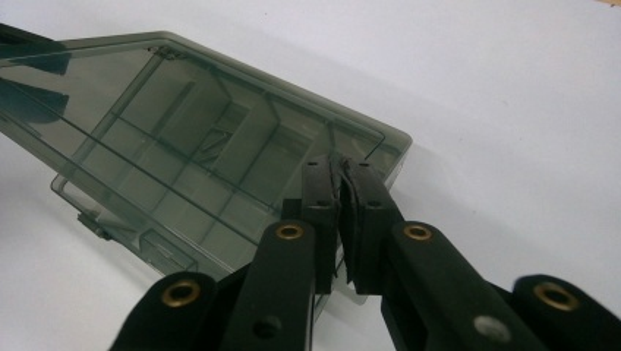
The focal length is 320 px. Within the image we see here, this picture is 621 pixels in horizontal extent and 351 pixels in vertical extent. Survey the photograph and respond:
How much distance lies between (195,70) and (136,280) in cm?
15.6

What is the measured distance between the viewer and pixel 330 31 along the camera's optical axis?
27.3cm

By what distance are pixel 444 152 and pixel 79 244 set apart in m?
0.278

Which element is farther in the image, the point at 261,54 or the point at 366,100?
the point at 261,54

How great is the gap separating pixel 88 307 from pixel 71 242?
53 millimetres

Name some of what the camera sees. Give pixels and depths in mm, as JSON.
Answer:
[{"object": "box", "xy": [182, 146], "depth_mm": 236}]

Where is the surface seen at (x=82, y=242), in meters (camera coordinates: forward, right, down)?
(0.239, -0.171, 0.050)

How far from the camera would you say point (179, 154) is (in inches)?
9.27

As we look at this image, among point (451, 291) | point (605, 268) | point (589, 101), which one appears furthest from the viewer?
point (589, 101)

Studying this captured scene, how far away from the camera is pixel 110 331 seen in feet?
0.704

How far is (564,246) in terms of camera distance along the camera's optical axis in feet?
0.639

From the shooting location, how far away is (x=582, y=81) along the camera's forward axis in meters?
0.229

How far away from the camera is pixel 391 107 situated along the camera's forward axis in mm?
241

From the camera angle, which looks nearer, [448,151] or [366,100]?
[448,151]

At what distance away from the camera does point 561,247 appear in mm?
195

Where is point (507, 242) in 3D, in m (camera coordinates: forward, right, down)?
(0.199, 0.125, 0.041)

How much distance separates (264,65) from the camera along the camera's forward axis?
0.888ft
